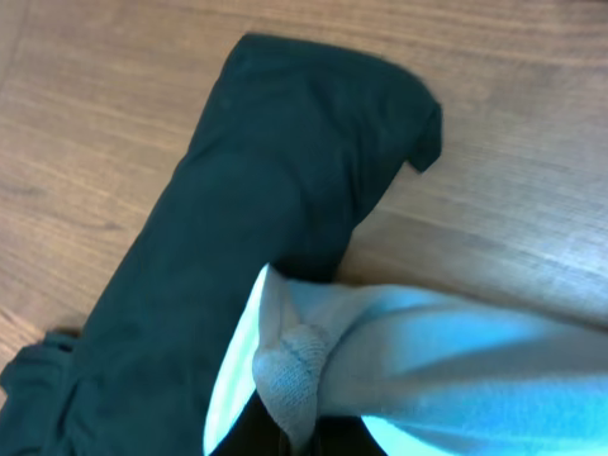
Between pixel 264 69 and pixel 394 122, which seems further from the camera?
pixel 264 69

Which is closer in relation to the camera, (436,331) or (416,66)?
(436,331)

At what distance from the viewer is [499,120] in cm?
27.5

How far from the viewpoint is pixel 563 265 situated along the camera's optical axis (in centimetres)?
25.4

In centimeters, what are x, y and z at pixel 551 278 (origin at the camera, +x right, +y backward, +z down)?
(15.4, -25.5, 3.1)

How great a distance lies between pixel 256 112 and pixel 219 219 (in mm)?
87

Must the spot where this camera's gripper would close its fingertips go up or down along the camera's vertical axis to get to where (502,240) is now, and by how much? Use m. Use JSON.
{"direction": "up", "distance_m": 0.026}

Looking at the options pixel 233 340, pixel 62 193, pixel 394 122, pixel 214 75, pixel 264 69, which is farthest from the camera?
pixel 62 193

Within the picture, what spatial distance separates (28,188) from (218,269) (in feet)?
0.798

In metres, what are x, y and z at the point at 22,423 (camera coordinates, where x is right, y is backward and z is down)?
(-0.242, -0.348, 0.168)

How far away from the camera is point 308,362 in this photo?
8.6 centimetres

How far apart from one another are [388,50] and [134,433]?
348 millimetres

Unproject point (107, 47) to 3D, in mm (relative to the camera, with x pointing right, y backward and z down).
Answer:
(-192, -397, -176)

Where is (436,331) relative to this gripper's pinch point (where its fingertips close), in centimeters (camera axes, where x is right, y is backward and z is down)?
(8.7, -17.2, 3.3)

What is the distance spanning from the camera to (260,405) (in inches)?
2.69

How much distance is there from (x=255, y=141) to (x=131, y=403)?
224 mm

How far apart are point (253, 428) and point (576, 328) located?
0.256 m

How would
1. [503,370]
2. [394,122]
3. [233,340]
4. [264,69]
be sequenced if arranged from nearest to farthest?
[503,370]
[394,122]
[233,340]
[264,69]

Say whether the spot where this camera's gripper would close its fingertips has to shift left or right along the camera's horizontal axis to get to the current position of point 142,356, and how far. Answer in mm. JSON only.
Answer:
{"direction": "left", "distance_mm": 125}

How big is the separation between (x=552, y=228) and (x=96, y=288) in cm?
36.4

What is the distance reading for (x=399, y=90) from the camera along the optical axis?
0.937ft

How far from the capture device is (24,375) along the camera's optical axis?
35.0 cm

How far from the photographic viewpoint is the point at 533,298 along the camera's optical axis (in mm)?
257

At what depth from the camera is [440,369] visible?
0.260m

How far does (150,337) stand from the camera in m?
0.322

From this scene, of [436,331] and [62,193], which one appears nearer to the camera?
[436,331]

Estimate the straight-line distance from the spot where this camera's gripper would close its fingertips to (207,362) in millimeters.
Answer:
232
